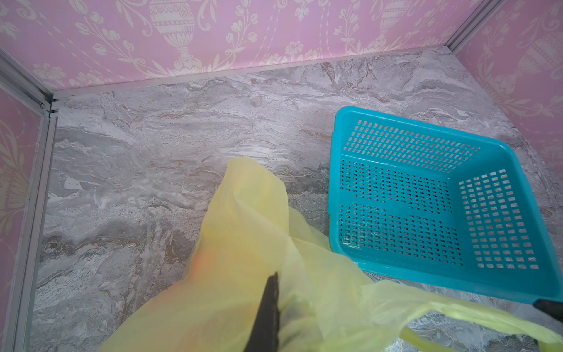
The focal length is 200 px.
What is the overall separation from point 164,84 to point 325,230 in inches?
18.92

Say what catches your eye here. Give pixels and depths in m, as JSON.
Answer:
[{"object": "turquoise perforated basket", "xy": [335, 182], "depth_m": 0.308}]

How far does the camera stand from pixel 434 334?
0.34m

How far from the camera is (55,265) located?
0.31 m

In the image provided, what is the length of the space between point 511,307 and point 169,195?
66.7cm

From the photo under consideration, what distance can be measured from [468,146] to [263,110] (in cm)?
43.2

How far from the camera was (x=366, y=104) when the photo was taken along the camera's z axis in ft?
1.72

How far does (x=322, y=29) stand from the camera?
1.691 ft

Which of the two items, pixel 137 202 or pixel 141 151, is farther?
pixel 141 151

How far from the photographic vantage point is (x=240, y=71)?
1.692 feet

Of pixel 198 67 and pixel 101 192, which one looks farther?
pixel 198 67

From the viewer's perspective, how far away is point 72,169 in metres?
0.37

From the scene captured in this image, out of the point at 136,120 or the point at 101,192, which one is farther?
the point at 136,120

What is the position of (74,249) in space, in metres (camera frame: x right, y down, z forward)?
(-0.334, 0.118, 0.322)

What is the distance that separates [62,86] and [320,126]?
0.60 m

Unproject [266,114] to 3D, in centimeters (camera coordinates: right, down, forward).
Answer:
(-3.1, -13.0, 47.2)

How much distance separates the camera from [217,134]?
436 mm

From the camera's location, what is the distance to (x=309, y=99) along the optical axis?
506mm
